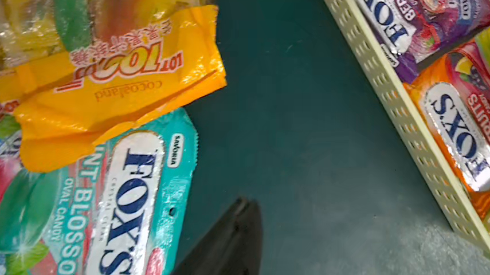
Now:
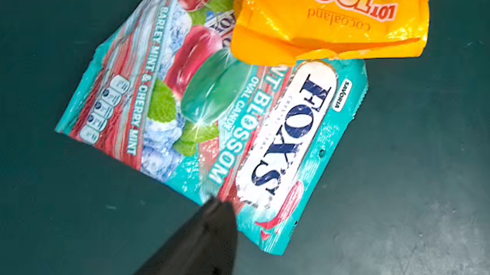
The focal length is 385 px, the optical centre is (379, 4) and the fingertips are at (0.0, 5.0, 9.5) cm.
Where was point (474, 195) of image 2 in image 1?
[336, 173]
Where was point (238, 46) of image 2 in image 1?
[30, 161]
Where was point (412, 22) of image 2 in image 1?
[202, 59]
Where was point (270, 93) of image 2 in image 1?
[90, 185]
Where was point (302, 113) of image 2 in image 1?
[132, 187]
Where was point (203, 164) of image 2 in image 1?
out of view
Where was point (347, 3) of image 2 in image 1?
[131, 71]
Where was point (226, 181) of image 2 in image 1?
out of view
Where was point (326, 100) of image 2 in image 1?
[156, 163]
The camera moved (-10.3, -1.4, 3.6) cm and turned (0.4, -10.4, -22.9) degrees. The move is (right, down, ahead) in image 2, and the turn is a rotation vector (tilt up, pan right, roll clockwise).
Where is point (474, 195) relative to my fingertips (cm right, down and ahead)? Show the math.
Same point in image 1: (336, 173)
Lens distortion: small
Corrected for the turn = (336, 173) rotated by (-0.4, 10.4, 22.9) degrees = (342, 157)
Parallax in x = 342 − 474 = -132 px
Pixels from centre = 342 − 379 = -37 px
Depth = (focal length × move right − pixels from centre × move ahead) ÷ parallax = (385 × (-10.3) − (-37) × 3.6) ÷ (-132) = (-3965.5 − (-133.2)) ÷ (-132) = -3832.3 ÷ (-132) = 29.0 cm
Right of the camera ≈ 7.2 cm
Down from the camera ≈ 13.5 cm
Offset = (right, down, depth) − fingertips = (7.2, 13.5, 29.0) − (0.0, 5.0, 9.5) = (7.2, 8.5, 19.5) cm
Between the fingers? no
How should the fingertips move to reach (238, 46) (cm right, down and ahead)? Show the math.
Same point in image 1: (30, 161)
Lens distortion: small
Corrected for the turn = (30, 161) rotated by (-0.4, 10.4, 22.9) degrees = (111, 27)
Parallax in x = 111 − 238 = -127 px
Pixels from centre = 111 − 379 = -268 px
Depth = (focal length × move right − pixels from centre × move ahead) ÷ parallax = (385 × (-10.3) − (-268) × 3.6) ÷ (-127) = (-3965.5 − (-964.8)) ÷ (-127) = -3000.7 ÷ (-127) = 23.6 cm
Right of the camera ≈ -8.6 cm
Down from the camera ≈ 2.4 cm
Offset = (right, down, depth) − fingertips = (-8.6, 2.4, 23.6) − (0.0, 5.0, 9.5) = (-8.6, -2.6, 14.1) cm
Between the fingers? no
